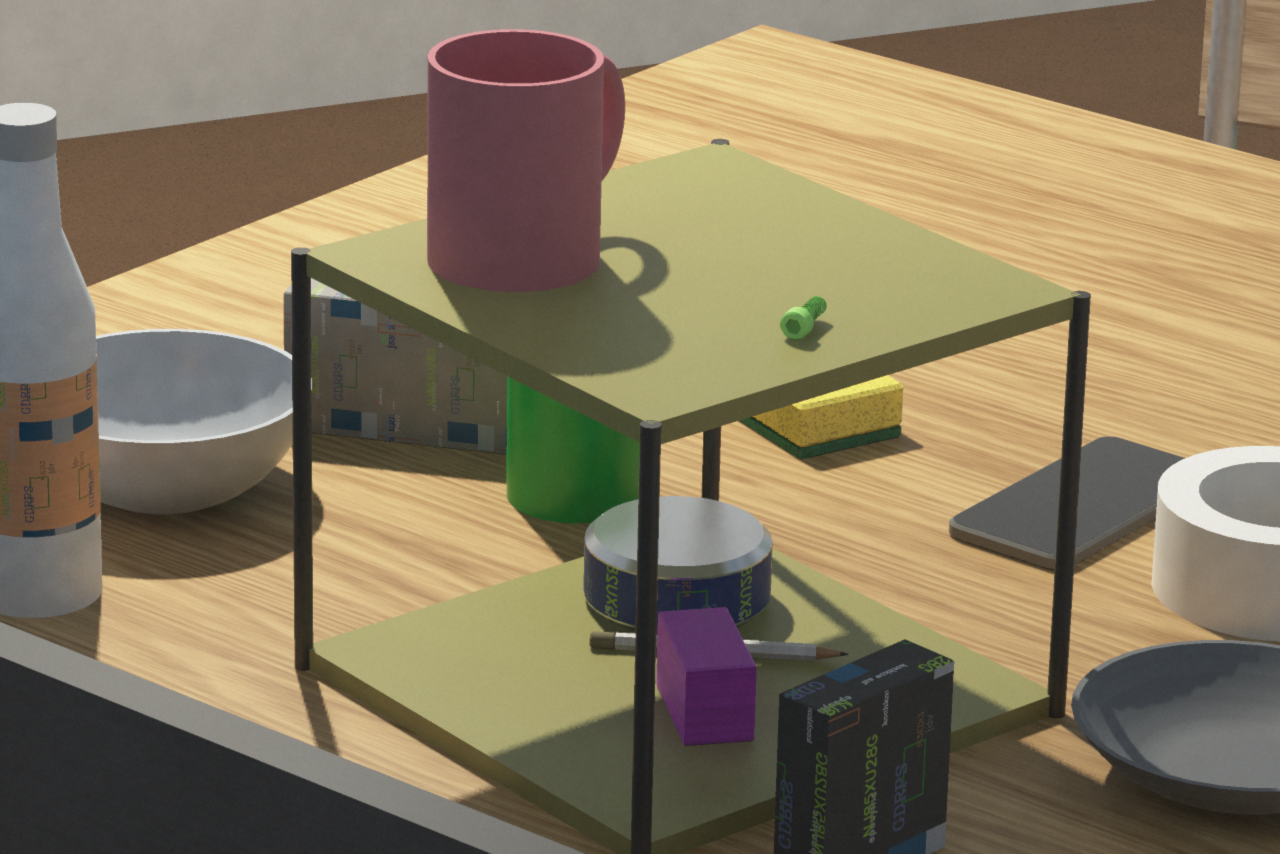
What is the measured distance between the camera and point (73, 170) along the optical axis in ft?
17.946

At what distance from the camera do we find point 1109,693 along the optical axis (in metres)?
2.097

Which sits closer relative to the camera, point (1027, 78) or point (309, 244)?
point (309, 244)

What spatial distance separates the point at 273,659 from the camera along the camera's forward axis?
2.160m

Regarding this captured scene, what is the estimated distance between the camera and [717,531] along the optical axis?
7.176 ft

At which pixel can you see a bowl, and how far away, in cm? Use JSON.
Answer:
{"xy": [188, 405], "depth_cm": 237.2}

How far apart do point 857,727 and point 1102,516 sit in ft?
1.291

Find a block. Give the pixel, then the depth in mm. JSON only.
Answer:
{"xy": [706, 676], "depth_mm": 2054}

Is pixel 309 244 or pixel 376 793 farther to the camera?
pixel 309 244

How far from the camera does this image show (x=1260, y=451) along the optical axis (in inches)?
89.66

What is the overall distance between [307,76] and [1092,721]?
3680 mm

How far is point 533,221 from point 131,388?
1.335 feet

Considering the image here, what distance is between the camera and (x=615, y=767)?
204.7 centimetres

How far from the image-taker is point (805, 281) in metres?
2.055

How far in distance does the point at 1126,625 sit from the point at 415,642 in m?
0.327

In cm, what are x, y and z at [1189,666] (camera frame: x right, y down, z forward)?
(24.1, 10.5, 212.2)

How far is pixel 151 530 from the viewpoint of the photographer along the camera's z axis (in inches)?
89.96

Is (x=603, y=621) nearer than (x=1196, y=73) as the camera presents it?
Yes

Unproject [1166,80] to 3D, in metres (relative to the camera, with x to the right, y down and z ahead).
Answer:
(0.635, -0.418, 5.837)
